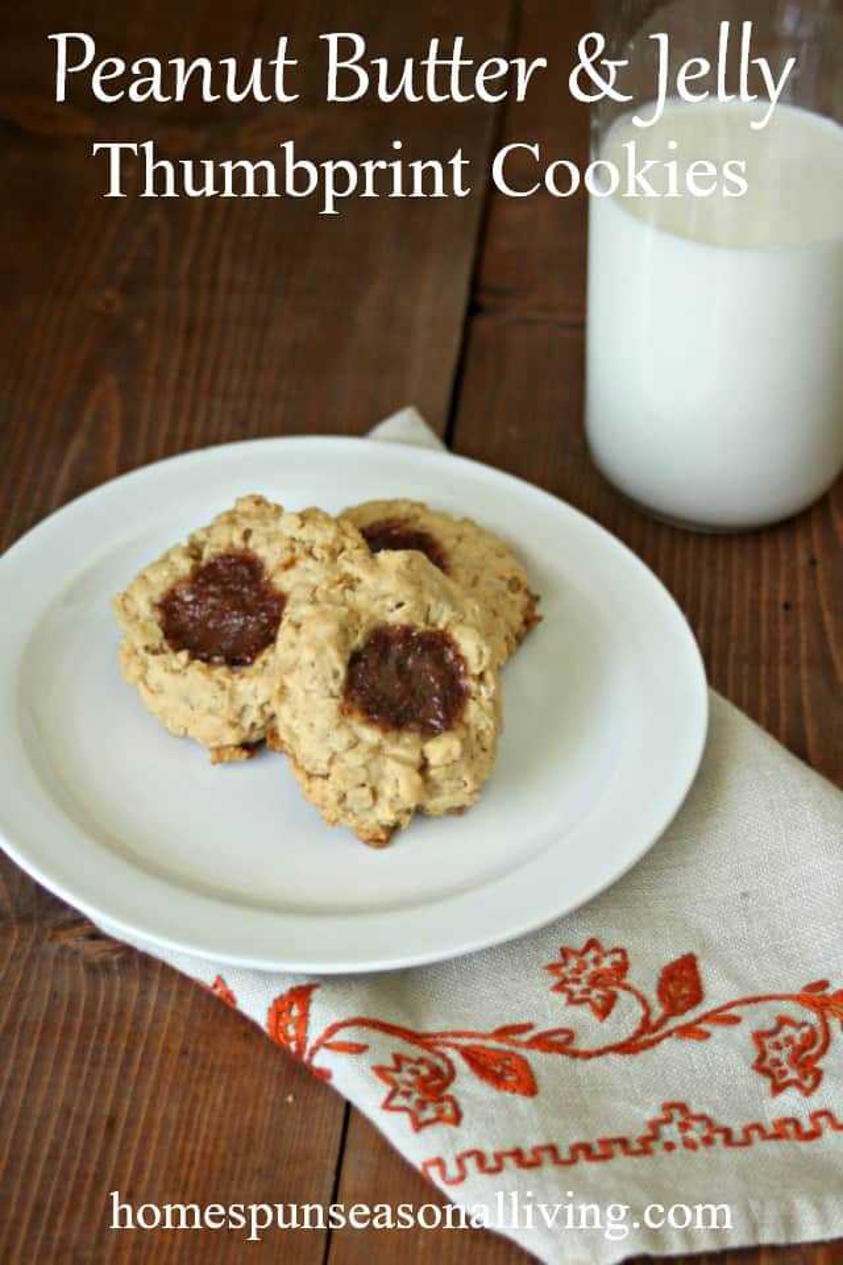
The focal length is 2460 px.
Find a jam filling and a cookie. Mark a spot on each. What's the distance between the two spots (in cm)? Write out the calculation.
Jam filling: pixel (223, 610), depth ≈ 57.9 cm
Cookie: pixel (386, 695), depth ≈ 55.0 cm
Gap in the image plane ≈ 4.3 cm
Depth gap = 57.9 − 55.0 = 2.9 cm
Total distance = √(gap in the image plane² + depth gap²) = √(4.3² + 2.9²) = 5.2 cm
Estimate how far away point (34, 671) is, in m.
0.599
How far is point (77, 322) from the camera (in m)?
0.740
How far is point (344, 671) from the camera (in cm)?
54.6
